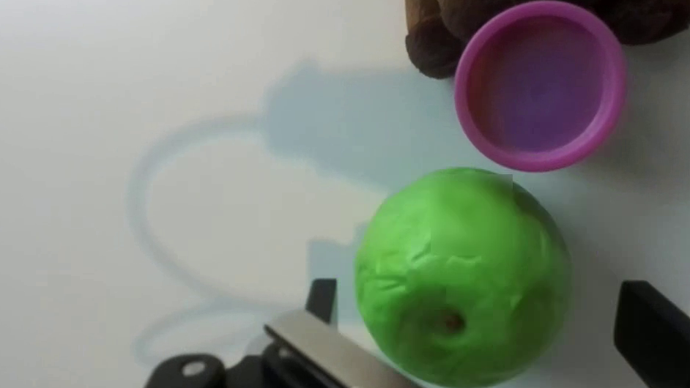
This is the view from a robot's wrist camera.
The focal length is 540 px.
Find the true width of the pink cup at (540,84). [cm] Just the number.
4.8
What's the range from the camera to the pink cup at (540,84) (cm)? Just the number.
16.1
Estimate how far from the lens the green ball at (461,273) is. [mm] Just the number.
151
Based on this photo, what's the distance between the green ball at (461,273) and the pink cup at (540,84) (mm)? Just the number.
62
